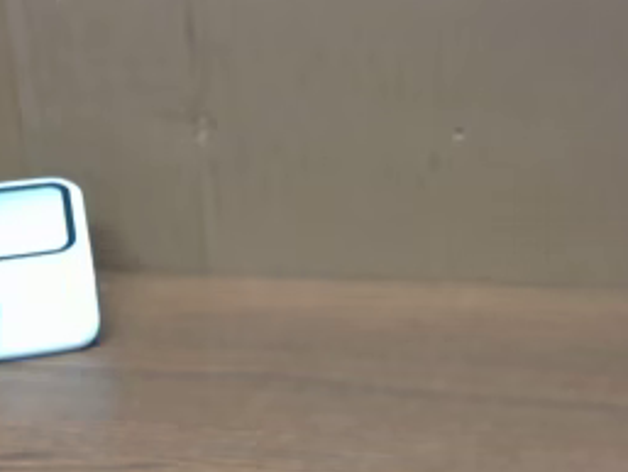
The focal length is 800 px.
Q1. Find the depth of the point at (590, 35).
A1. 55.7 centimetres

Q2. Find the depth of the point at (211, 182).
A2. 62.8 centimetres

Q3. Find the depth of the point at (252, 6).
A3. 57.8 centimetres

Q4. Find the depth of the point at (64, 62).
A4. 61.0 centimetres

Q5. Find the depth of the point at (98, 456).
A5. 41.5 centimetres

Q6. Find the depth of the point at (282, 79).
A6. 59.3 centimetres

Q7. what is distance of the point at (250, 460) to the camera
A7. 41.2 centimetres

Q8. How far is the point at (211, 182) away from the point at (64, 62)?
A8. 14.5 centimetres

